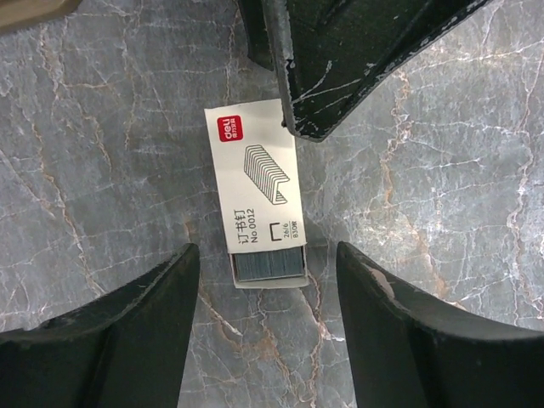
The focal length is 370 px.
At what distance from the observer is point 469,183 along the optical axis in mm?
147

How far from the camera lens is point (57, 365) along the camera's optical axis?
50 millimetres

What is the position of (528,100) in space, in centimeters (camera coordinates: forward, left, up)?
(13.9, -9.8, 3.9)

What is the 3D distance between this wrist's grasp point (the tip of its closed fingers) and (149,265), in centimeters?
5.2

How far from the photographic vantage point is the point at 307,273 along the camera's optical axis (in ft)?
0.510

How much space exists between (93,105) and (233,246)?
0.254 feet

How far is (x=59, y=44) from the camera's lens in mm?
138

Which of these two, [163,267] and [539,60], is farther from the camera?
[539,60]

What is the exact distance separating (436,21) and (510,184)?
0.310ft

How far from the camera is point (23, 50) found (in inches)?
5.46

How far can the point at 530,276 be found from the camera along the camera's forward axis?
156 mm

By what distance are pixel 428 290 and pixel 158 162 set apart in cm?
12.6

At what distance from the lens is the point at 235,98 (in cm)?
14.1

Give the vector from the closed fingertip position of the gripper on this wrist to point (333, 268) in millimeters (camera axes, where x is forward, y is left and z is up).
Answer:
(7, -29, -8)

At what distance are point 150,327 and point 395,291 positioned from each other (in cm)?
6.1

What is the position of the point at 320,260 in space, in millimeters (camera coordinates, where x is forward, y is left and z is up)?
(156, -21, -24)

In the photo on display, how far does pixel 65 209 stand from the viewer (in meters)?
0.153

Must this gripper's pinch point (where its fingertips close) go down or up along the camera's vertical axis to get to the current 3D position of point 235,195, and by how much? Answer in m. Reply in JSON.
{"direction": "up", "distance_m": 0.022}

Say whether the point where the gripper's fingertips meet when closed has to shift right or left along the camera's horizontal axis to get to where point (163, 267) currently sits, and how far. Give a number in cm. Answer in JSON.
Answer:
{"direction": "left", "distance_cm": 3.1}

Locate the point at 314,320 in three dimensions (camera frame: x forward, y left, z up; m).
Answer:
(0.163, -0.019, -0.051)

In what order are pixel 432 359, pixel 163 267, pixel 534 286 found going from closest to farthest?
pixel 432 359 < pixel 163 267 < pixel 534 286

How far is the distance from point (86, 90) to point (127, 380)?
4.46 inches

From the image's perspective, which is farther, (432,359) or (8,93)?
(8,93)

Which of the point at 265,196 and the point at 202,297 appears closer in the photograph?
the point at 265,196

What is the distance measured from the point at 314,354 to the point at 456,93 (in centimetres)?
12.5

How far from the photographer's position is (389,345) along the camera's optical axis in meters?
0.081

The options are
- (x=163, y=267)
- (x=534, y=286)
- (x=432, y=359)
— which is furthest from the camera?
(x=534, y=286)
